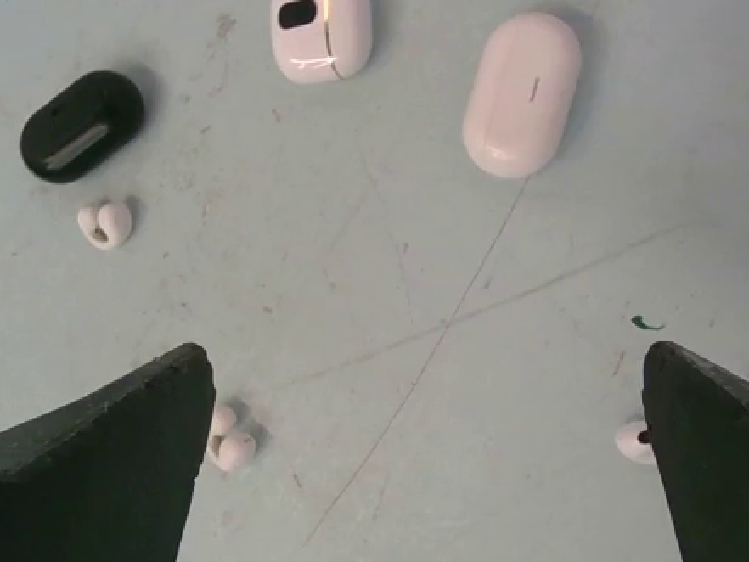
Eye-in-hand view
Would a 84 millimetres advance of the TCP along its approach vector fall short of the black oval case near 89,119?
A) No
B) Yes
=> B) Yes
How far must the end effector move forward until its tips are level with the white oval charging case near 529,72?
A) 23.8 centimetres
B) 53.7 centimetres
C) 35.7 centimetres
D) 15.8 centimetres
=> D) 15.8 centimetres
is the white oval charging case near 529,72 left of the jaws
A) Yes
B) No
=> B) No
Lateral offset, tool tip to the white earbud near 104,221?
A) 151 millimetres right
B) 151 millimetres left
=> B) 151 millimetres left
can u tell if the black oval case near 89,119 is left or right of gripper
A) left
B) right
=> A) left
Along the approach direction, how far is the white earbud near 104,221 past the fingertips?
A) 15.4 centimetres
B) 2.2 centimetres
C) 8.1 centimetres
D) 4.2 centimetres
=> A) 15.4 centimetres
